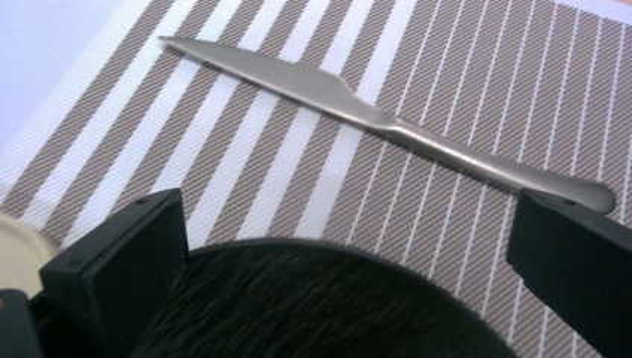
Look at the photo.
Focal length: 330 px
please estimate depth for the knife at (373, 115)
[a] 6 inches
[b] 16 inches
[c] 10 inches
a
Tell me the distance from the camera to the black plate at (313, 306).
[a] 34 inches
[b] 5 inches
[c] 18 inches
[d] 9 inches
b
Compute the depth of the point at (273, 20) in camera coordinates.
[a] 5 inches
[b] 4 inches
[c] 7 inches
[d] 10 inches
c
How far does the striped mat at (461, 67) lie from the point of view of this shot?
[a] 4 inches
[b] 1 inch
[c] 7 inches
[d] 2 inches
c
